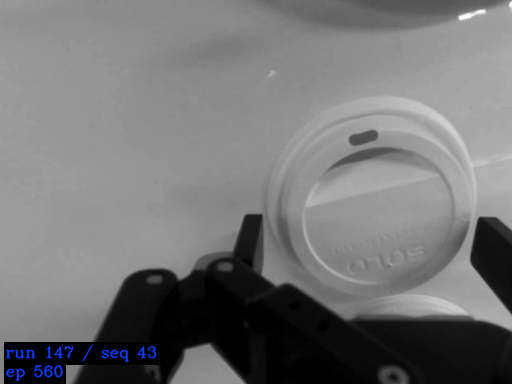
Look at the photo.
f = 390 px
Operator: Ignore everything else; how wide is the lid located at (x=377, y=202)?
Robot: Approximately 0.089 metres
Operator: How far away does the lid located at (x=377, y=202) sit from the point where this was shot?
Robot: Approximately 0.164 metres
